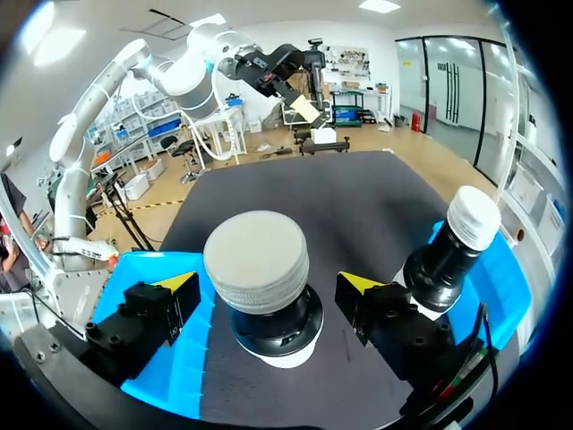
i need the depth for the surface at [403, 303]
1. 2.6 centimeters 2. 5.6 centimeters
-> 2
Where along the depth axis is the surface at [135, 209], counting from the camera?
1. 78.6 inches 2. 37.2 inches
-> 1
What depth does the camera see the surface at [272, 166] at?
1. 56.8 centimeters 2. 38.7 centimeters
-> 1
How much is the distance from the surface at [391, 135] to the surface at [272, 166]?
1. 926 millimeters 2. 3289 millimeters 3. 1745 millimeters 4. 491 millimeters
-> 2
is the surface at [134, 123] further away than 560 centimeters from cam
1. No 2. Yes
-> 1
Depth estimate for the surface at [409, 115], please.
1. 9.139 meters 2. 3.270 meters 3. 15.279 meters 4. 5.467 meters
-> 2
